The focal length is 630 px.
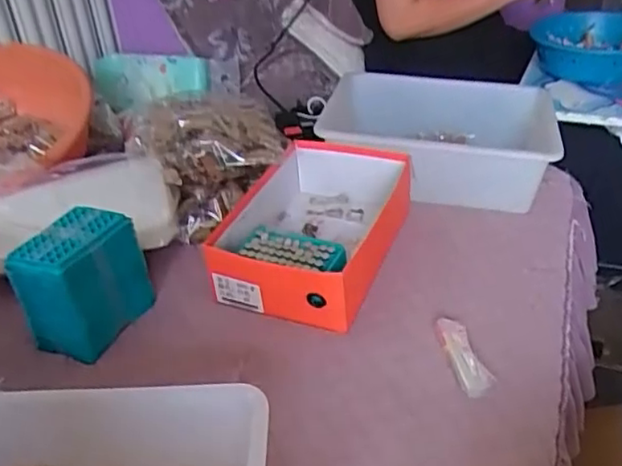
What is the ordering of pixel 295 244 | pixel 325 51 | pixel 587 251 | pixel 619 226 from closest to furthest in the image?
pixel 295 244, pixel 587 251, pixel 619 226, pixel 325 51

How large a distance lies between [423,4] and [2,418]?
102.9cm

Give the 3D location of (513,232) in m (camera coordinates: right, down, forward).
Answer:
(0.307, -0.001, 0.957)

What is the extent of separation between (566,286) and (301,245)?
37.7 cm

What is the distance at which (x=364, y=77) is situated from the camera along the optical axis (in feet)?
3.865

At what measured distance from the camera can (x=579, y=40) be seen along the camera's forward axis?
142.6 centimetres

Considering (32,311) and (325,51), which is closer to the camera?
(32,311)

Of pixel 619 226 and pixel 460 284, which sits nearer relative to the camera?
pixel 460 284

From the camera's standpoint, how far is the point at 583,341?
855 millimetres

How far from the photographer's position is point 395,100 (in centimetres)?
112.3

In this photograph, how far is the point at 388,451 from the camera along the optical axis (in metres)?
0.641

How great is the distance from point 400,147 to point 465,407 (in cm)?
42.0

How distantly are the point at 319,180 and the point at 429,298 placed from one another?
0.287 meters

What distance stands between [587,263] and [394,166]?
35.3 centimetres

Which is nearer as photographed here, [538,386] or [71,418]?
[71,418]

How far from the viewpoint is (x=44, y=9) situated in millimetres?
1262

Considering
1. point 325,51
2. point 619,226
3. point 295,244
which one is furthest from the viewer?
point 325,51

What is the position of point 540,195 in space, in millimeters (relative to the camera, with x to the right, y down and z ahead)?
(377, -61, 1039)

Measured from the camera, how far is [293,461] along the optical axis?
2.048 ft

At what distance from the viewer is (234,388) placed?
58.5cm

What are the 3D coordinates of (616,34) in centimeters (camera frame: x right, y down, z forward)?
(68.1, -44.3, 140.8)

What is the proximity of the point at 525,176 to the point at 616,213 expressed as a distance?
32.1cm

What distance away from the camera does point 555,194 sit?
1063 mm
